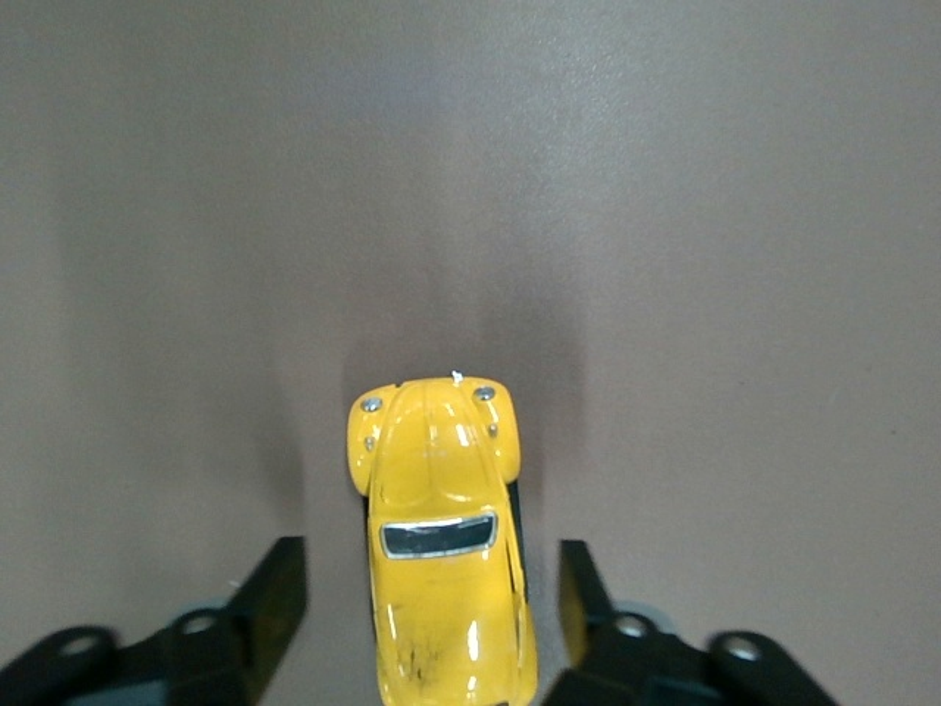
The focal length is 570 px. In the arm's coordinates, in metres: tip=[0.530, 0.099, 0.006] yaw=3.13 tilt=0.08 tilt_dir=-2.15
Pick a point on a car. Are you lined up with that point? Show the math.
Car: at (441, 552)
Going straight down, the gripper lands at: (436, 562)
Gap right in the image ≈ 0.002 m
Gap up in the image ≈ 0.013 m
Image right, in the arm's axes = (cos(yaw), sin(yaw)) = (cos(3.13), sin(3.13)) = (-1.000, 0.012)
Image up, in the arm's axes = (-sin(yaw), cos(yaw)) = (-0.012, -1.000)
Move = gap right * image right + gap up * image up = 0.002 * (-1.000, 0.012) + 0.013 * (-0.012, -1.000) = (-0.002, -0.013) m
New position = tip + move = (0.530, 0.099) + (-0.002, -0.013) = (0.528, 0.086) m
Distance to move = sqrt((-0.002)^2 + (-0.013)^2) = 0.013 m
Lined up (within 0.02 m)? 0.013 < 0.02, so yes
